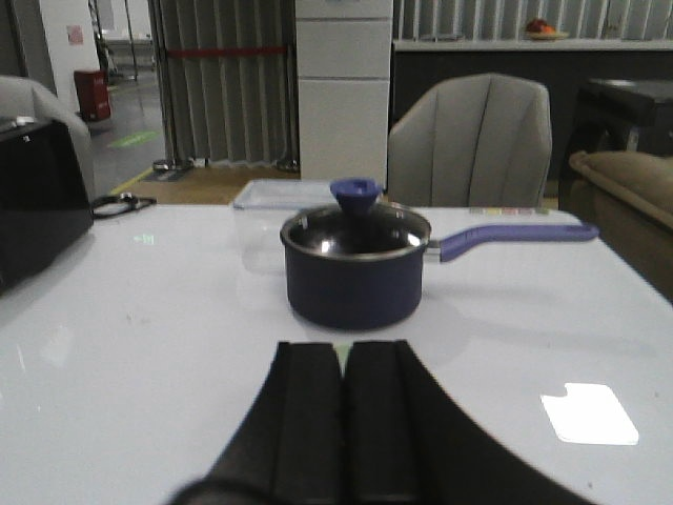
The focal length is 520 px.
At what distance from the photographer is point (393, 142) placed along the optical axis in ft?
5.448

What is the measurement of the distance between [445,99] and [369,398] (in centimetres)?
168.7

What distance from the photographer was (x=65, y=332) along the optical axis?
0.560 metres

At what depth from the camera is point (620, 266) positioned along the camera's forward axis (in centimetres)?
71.5

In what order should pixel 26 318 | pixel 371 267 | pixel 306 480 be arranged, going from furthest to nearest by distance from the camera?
pixel 26 318, pixel 371 267, pixel 306 480

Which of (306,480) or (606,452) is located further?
(606,452)

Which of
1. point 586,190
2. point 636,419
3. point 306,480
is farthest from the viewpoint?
point 586,190

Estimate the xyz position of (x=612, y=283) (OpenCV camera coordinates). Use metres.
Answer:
(0.358, 0.055, 0.669)

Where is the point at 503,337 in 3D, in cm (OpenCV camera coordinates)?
(18.1, 10.3, 55.4)

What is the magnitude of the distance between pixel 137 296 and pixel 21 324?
0.123 meters

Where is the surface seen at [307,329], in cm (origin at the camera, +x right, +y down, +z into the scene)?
(-2.8, 9.8, 56.7)

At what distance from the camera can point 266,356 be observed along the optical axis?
0.521m

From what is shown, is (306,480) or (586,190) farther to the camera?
(586,190)

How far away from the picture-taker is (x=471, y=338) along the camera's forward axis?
55.2cm

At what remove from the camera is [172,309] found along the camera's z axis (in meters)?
0.607

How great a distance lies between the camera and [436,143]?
5.543 ft

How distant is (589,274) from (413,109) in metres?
1.098

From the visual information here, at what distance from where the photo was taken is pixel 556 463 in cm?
39.5

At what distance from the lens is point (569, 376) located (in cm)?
49.2

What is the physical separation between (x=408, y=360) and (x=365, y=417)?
0.061ft

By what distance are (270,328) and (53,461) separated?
0.774ft

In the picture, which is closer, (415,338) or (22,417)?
(22,417)

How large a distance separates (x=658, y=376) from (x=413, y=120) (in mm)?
1281
